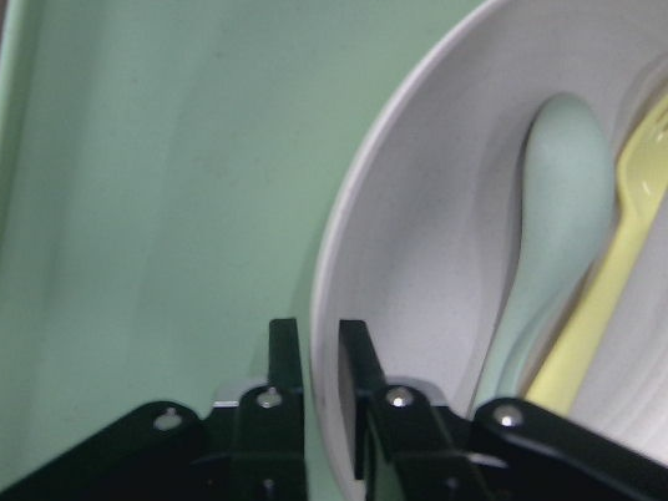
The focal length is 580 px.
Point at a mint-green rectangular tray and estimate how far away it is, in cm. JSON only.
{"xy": [198, 72], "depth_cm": 14.4}
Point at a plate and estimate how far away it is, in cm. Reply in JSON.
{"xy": [416, 262], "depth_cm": 17.5}
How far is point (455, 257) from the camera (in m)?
0.183
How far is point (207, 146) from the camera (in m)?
0.149
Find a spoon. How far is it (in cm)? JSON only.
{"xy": [566, 188], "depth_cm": 17.7}
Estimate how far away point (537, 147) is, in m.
0.174
